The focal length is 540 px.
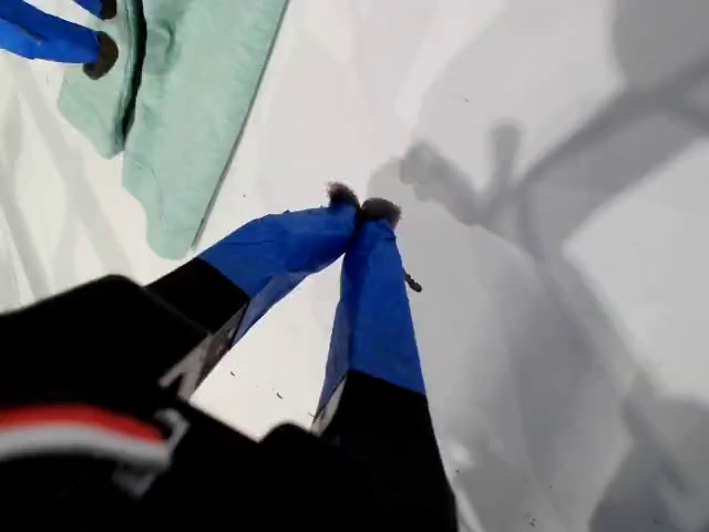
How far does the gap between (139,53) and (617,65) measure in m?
0.238

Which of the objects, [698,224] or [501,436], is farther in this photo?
[501,436]

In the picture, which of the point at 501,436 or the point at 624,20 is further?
the point at 501,436

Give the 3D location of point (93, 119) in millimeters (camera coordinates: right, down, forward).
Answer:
(-161, -92, 343)

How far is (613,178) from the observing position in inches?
5.75

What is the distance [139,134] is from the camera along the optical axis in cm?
29.1

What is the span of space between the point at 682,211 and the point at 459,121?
0.069 m

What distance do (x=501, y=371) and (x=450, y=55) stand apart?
10.2 cm

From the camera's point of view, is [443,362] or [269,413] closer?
[443,362]

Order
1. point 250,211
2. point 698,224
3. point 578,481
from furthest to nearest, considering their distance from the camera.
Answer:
1. point 250,211
2. point 578,481
3. point 698,224

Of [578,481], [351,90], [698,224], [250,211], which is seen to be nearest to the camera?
[698,224]

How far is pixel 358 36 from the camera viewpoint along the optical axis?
19.6 centimetres

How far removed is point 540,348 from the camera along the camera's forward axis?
167 millimetres

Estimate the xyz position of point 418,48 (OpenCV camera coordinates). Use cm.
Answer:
(2.2, -7.2, 18.0)

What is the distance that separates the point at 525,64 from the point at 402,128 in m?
0.046

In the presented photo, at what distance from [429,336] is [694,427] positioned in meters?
0.082

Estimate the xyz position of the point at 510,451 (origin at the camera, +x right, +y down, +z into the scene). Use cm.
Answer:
(5.2, 6.1, 17.9)

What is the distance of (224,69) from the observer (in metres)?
0.237

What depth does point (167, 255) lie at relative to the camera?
0.304 meters

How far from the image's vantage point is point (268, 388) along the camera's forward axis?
263mm

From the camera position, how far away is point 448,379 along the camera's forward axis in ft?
0.627

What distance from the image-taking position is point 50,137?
39.5 centimetres
